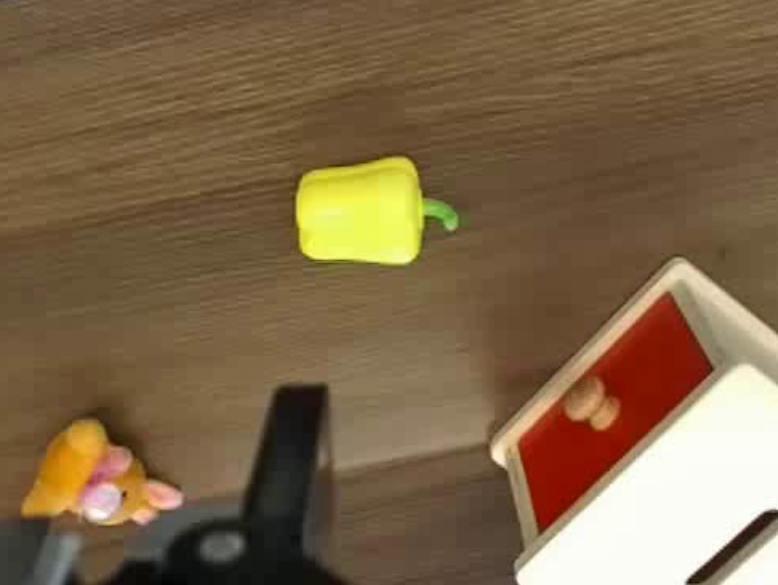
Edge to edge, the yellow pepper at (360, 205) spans 2 inches.
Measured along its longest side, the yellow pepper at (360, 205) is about 3 inches.
